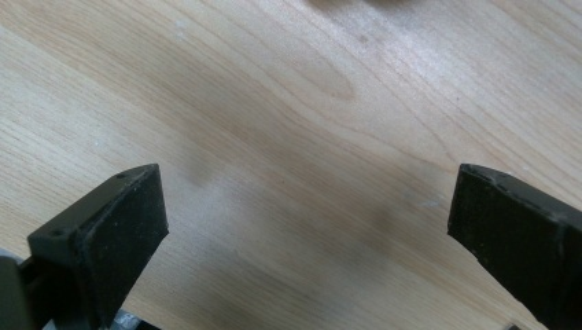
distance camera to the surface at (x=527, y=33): 3.8 inches
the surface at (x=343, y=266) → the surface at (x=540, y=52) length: 4.0 inches
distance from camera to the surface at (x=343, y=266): 4.7 inches
